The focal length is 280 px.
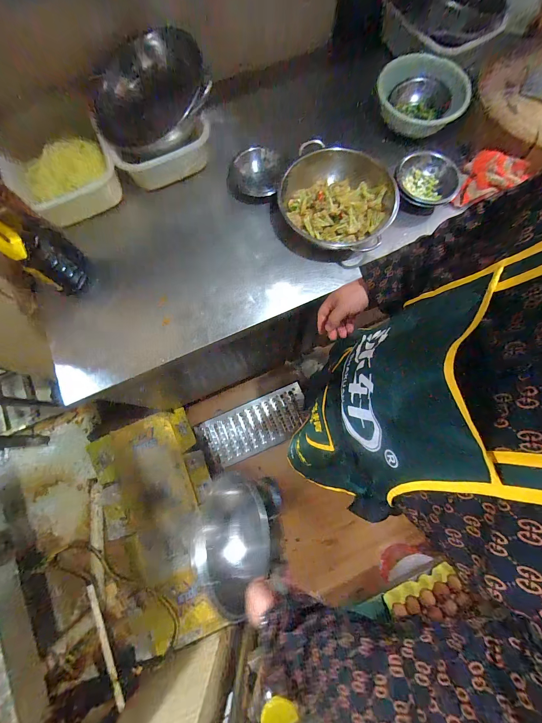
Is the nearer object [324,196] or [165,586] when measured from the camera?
[324,196]

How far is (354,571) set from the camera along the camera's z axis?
4.017ft

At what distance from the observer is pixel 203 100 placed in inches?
26.77

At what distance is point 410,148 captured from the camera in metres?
0.803

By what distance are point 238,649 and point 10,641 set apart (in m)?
0.753

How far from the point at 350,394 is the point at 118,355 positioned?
0.857 m

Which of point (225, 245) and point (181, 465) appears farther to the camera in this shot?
point (181, 465)

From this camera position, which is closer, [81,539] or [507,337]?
[507,337]

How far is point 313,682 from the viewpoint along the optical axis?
0.322 meters

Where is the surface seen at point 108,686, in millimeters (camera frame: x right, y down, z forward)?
(-554, 1106, 964)

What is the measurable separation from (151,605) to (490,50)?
225.9cm

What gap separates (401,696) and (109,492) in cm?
133.1

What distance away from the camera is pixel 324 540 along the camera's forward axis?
1.273 meters

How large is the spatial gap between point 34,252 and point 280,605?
85.9 centimetres

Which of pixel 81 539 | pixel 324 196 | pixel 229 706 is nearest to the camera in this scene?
pixel 324 196

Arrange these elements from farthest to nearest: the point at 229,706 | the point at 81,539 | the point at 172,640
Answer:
the point at 81,539, the point at 172,640, the point at 229,706

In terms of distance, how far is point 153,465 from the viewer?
1.276m

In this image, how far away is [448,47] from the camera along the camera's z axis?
2.844 ft

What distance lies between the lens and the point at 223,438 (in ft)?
4.776

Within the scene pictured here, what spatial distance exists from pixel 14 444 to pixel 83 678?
0.951m

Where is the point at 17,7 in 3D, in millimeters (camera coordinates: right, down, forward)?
(-491, -688, 550)

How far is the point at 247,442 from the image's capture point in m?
1.450

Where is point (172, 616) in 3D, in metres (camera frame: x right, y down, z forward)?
(-0.388, 1.003, 1.114)
